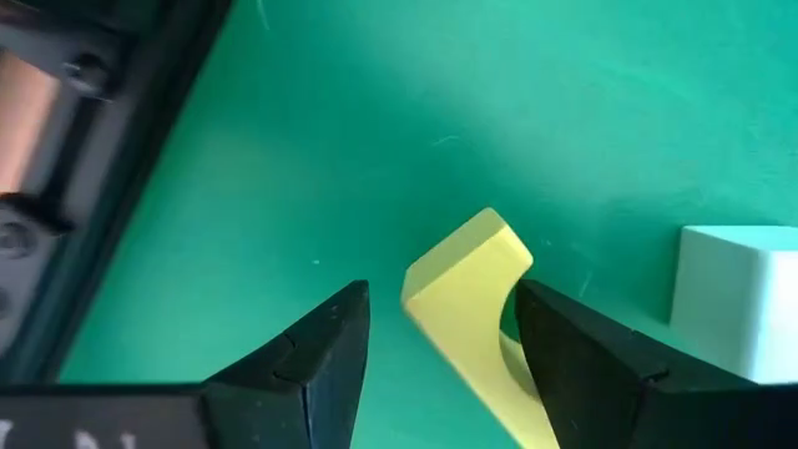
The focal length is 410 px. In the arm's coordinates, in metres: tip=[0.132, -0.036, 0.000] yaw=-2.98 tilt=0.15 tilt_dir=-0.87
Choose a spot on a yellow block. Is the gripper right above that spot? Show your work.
Yellow block: at (464, 301)
Going straight down, the gripper lands at: (439, 299)
Offset right in the picture ≈ 0.005 m
Offset up in the picture ≈ 0.010 m
Picture right, in the arm's axes = (cos(yaw), sin(yaw)) = (cos(-2.98), sin(-2.98)) = (-0.987, -0.161)
Picture up, in the arm's axes = (-sin(yaw), cos(yaw)) = (0.161, -0.987)
Move = offset right × picture right + offset up × picture up = 0.005 × (-0.987, -0.161) + 0.010 × (0.161, -0.987) = (-0.003, -0.011) m
Target = tip + move = (0.132, -0.036) + (-0.003, -0.011) = (0.129, -0.047) m
Distance to move = √((-0.003)² + (-0.011)²) = 0.011 m
Lined up (within 0.02 m)? 0.011 < 0.02, so yes
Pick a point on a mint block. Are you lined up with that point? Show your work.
Mint block: at (736, 293)
Going straight down, the gripper lands at: (439, 299)
Offset right in the picture ≈ 0.067 m
Offset up in the picture ≈ 0.008 m
Picture right, in the arm's axes = (cos(yaw), sin(yaw)) = (cos(-2.98), sin(-2.98)) = (-0.987, -0.161)
Picture up, in the arm's axes = (-sin(yaw), cos(yaw)) = (0.161, -0.987)
Move = offset right × picture right + offset up × picture up = 0.067 × (-0.987, -0.161) + 0.008 × (0.161, -0.987) = (-0.065, -0.019) m
Target = tip + move = (0.132, -0.036) + (-0.065, -0.019) = (0.067, -0.055) m
Distance to move = √((-0.065)² + (-0.019)²) = 0.068 m
Lined up (within 0.02 m)? 0.068 ≥ 0.02, so no
